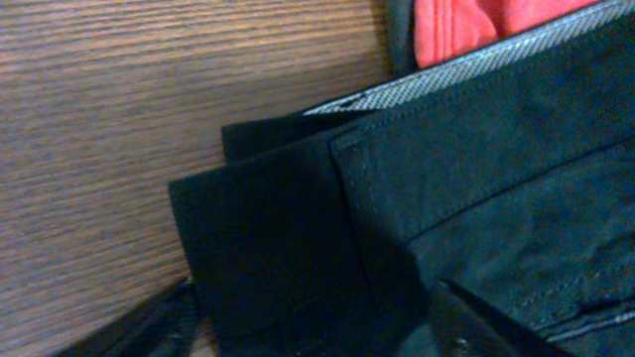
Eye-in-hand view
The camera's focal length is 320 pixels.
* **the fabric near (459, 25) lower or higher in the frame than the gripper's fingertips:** Higher.
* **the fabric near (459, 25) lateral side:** Right.
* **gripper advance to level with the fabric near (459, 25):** 61 mm.
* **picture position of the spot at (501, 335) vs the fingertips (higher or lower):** Lower.
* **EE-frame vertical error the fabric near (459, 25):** Up 73 mm.
